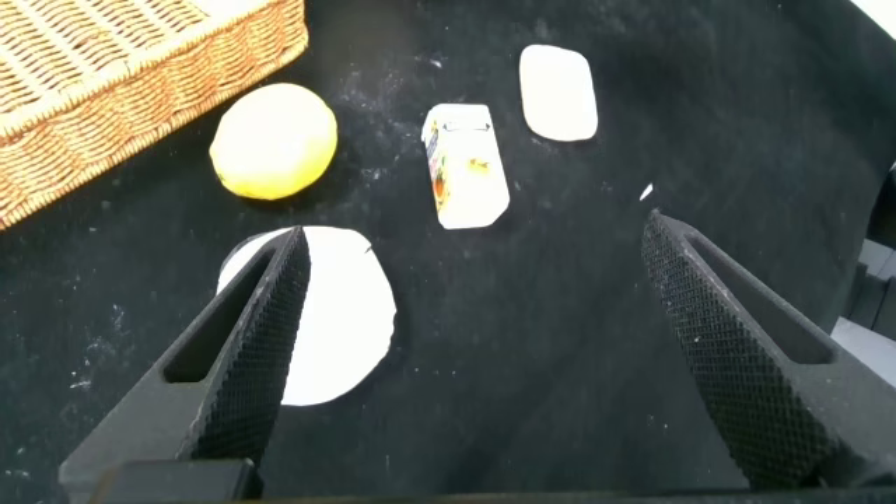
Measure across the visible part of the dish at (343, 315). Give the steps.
Physical span ≈ 10.1 cm
Opposite edges: (333, 398), (354, 232)
Apparent span = √((354 - 333)² + (398 - 232)²) = 167 px
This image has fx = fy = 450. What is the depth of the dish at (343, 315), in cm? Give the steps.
Distance = focal length · physical span / apparent span = 450 · 10.1 / 167 = 27.2 cm
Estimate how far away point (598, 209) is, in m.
0.370
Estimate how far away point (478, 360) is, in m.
0.300
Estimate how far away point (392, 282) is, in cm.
30.5
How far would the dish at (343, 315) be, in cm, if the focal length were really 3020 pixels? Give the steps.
Distance = focal length · physical span / apparent span = 3020 · 10.1 / 167 = 182.6 cm
